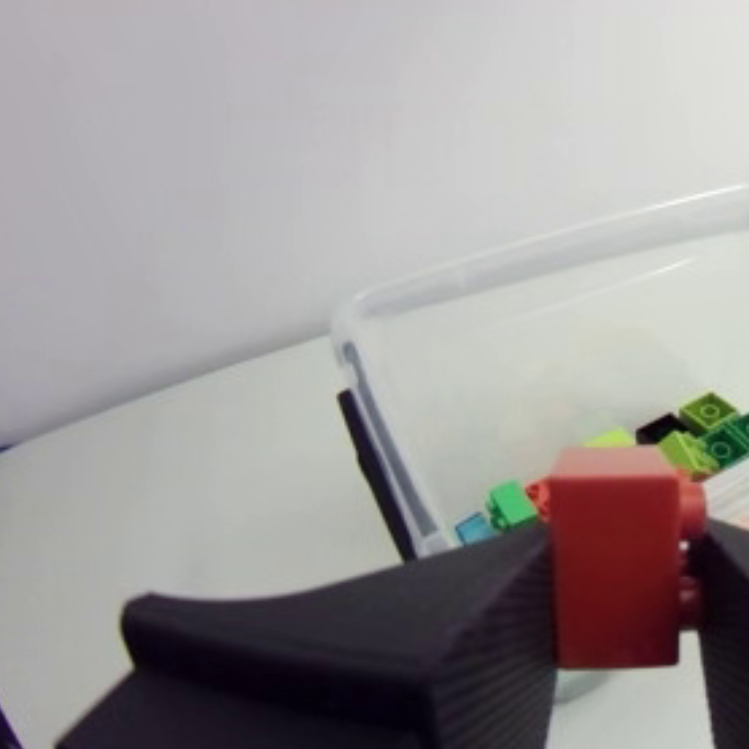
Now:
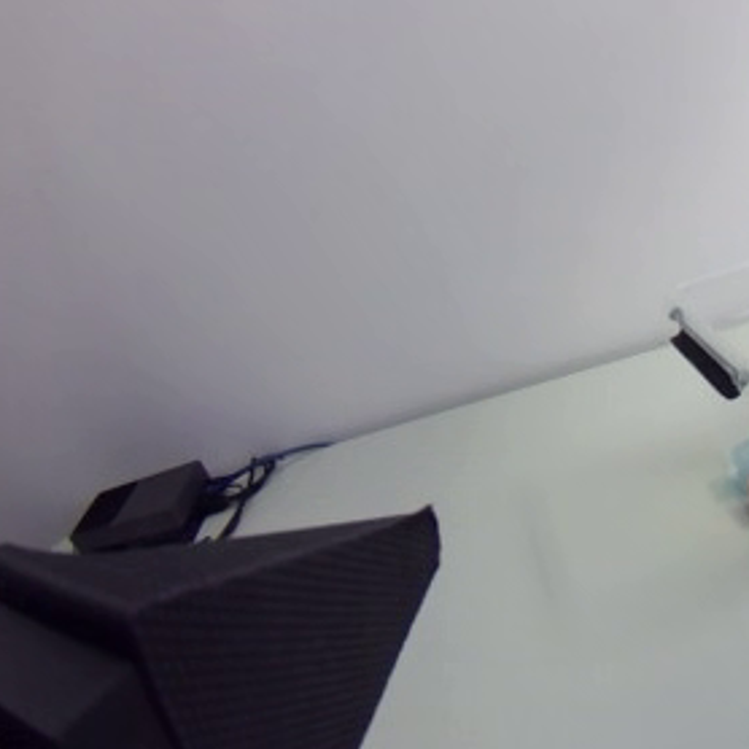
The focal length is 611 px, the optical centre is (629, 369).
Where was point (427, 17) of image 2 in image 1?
out of view
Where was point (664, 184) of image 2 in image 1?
[400, 101]
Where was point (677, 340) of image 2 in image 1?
[343, 400]
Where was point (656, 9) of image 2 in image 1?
out of view
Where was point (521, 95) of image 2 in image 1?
out of view
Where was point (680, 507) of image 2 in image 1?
hidden
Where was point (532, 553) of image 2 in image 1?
hidden
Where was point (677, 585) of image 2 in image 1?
hidden
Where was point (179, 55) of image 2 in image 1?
out of view
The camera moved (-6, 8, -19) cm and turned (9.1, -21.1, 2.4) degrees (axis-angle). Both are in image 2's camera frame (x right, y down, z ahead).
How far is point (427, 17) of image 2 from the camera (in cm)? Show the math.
Match in image 1: out of view, so can't triangulate
Estimated depth ≈ 56.2 cm
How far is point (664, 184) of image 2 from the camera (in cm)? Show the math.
Match in image 1: (400, 101)
Lens distortion: too large to triangulate
Estimated depth ≈ 71.0 cm
